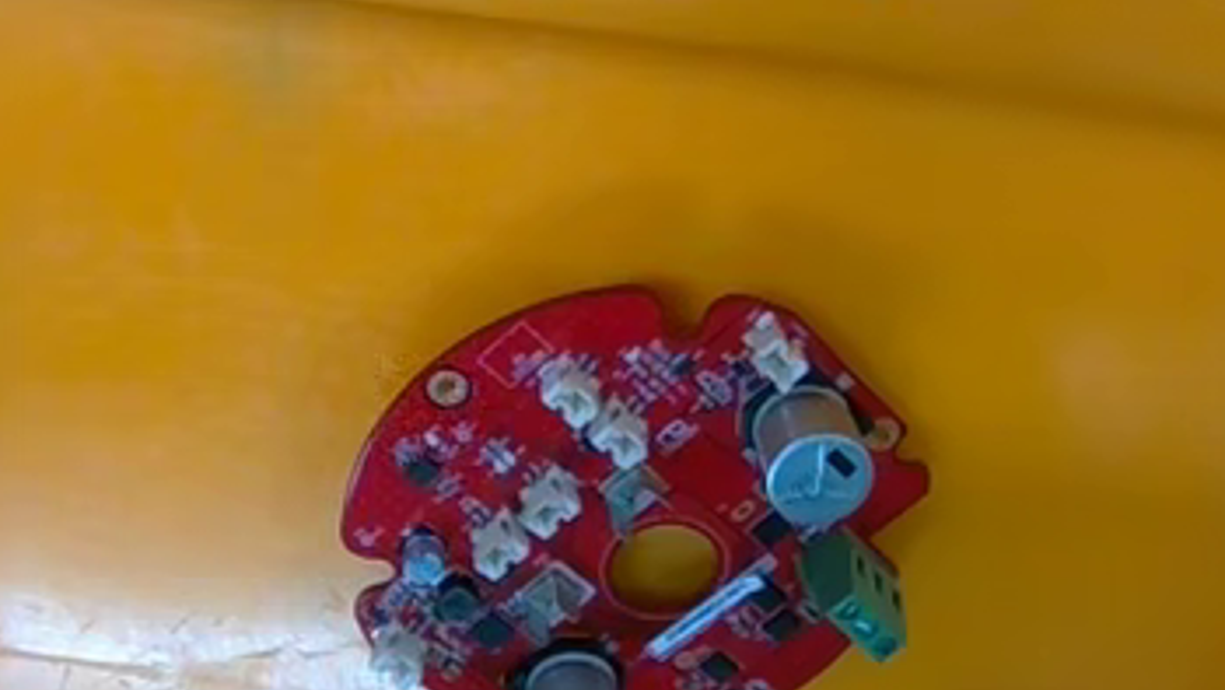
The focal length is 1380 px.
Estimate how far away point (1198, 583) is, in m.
0.235
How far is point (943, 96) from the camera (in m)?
0.209
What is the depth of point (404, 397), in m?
0.210
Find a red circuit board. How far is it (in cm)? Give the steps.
Position in the image: (477, 439)
Endpoints: (348, 503), (880, 526)
Size in the image = √((880 − 348)² + (526 − 503)²) = 532 px
Real size ≈ 8.7 cm
Depth = focal length × real size / size in the image = 1380 × 8.7 / 532 = 22.6 cm
